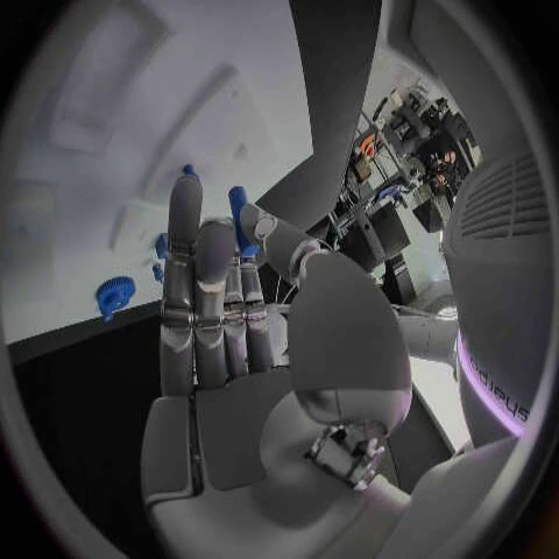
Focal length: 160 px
Given pixel x=167, y=151 and pixel x=363, y=250, the farther one from the lens is pixel x=363, y=250.
Comparing pixel x=291, y=203 with pixel x=297, y=108, the nearer to the camera is pixel x=297, y=108.
The depth of pixel x=323, y=134 is 18.3 cm.
A string stretched from pixel x=297, y=108 to pixel x=291, y=203 would measure 20.9 cm.
Relative to the camera, pixel x=149, y=165 sits at a depth of 8.7 cm.
Pixel x=167, y=151 lies at a distance from pixel x=363, y=250 of about 127.1 cm.
